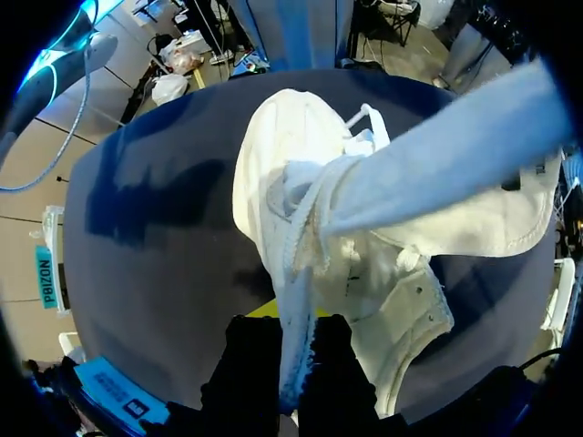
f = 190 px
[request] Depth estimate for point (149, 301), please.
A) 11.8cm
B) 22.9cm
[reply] B
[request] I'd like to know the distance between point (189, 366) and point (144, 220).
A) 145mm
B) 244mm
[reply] B
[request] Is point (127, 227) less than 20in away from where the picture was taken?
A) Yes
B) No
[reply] A
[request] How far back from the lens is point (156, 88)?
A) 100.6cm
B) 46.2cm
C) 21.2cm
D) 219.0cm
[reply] A
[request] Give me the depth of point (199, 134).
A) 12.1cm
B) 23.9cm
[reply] B
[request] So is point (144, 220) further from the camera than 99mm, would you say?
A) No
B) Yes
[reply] B
